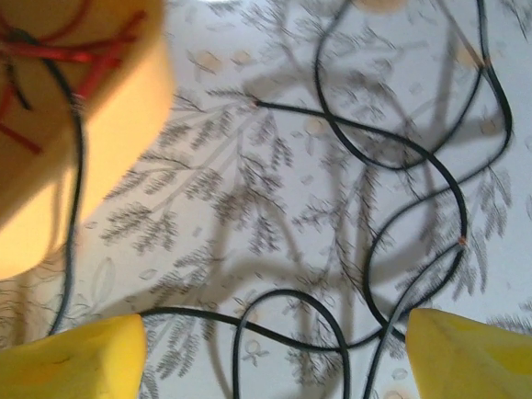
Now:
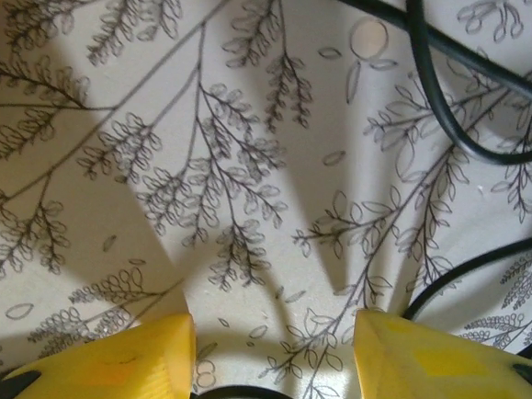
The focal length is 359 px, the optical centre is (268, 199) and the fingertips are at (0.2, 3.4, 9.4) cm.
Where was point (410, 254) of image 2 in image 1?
[359, 227]
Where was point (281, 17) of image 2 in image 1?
[273, 123]
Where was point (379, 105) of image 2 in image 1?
[324, 153]
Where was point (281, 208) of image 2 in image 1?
[285, 207]
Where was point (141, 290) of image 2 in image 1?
[213, 257]
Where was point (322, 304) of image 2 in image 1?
[314, 261]
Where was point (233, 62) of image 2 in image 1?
[254, 143]
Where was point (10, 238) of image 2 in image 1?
[148, 232]
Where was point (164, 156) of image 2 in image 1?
[224, 186]
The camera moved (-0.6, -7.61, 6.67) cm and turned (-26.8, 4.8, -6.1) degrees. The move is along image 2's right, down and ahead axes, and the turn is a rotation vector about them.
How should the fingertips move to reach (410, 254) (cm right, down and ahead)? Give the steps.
Same point in image 1: (359, 227)
Lens distortion: small
With the camera's turn undone = (359, 227) rotated by (26.8, -4.8, 6.1) degrees = (338, 62)
Shift in y = 62 - 254 = -192 px
Pixels from centre = 62 - 199 = -137 px
Depth = (focal length * move down - pixels from centre * move ahead) / shift = (359 * (-7.61) - (-137) * 6.67) / (-192) = (-2731.99 - (-913.79)) / (-192) = -1818.2 / (-192) = 9.5 cm
Right of the camera = (x - centre x) * depth / focal length = (410 - 268) * 9.5 / 359 = 3.8 cm
Down from the camera = (y - centre y) * depth / focal length = (254 - 199) * 9.5 / 359 = 1.5 cm
From the fingertips = (right, down, depth) - fingertips = (3.8, 1.5, 9.5) - (0.2, 3.4, 9.4) = (3.6, -1.9, 0.1) cm
Between the fingers? maybe
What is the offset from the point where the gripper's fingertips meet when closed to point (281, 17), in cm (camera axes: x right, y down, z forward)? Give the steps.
Same point in image 1: (273, 123)
Lens distortion: small
With the camera's turn undone = (273, 123) rotated by (26.8, -4.8, 6.1) degrees = (261, -90)
Shift in y = -90 - 17 = -107 px
Pixels from centre = -90 - 199 = -289 px
Depth = (focal length * move down - pixels from centre * move ahead) / shift = (359 * (-7.61) - (-289) * 6.67) / (-107) = (-2731.99 - (-1927.63)) / (-107) = -804.36 / (-107) = 7.5 cm
Right of the camera = (x - centre x) * depth / focal length = (281 - 268) * 7.5 / 359 = 0.3 cm
Down from the camera = (y - centre y) * depth / focal length = (17 - 199) * 7.5 / 359 = -3.8 cm
From the fingertips = (right, down, depth) - fingertips = (0.3, -3.8, 7.5) - (0.2, 3.4, 9.4) = (0.1, -7.2, -1.9) cm
Between the fingers? no
